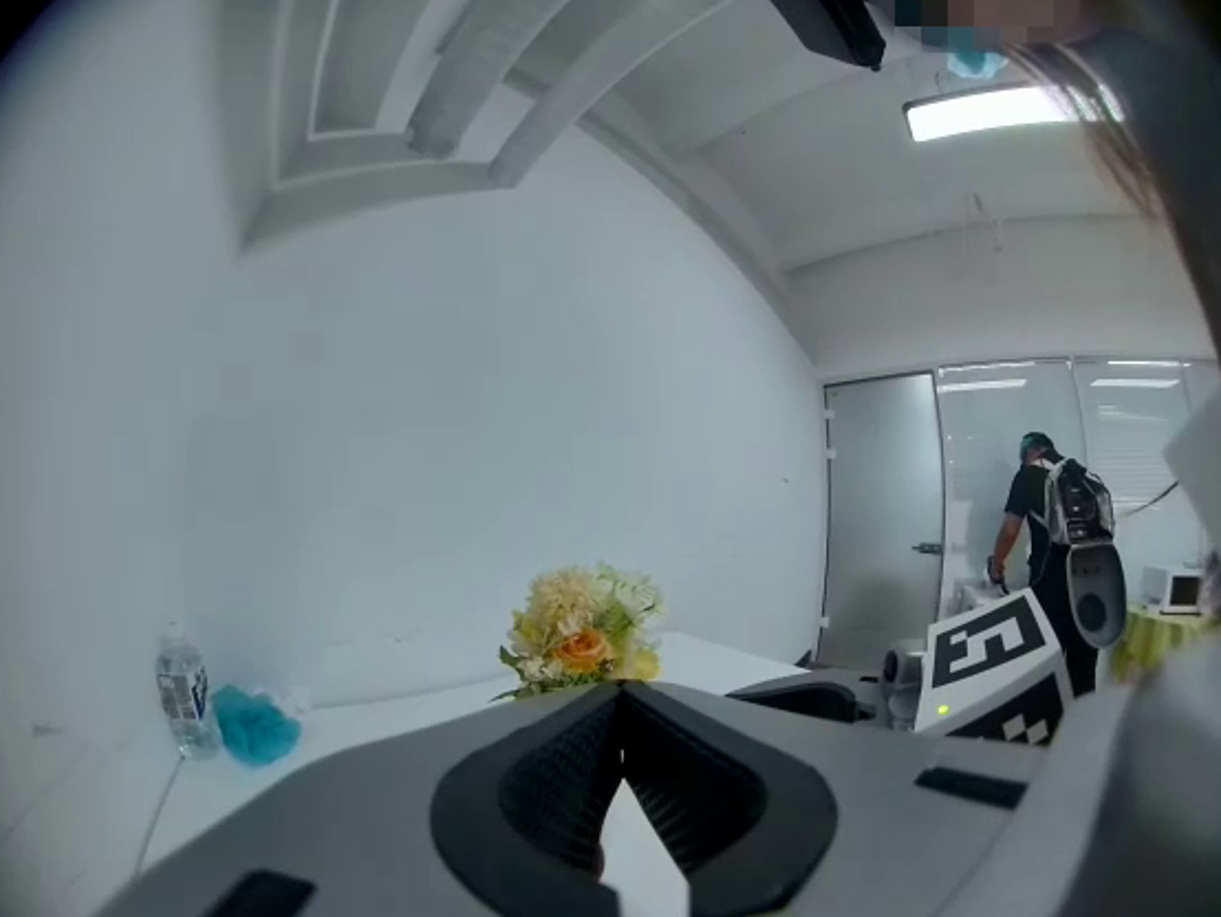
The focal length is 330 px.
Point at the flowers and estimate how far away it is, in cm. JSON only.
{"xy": [582, 624], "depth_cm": 23.3}
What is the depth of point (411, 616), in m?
0.542
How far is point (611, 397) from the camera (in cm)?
84.1
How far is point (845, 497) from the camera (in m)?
1.932
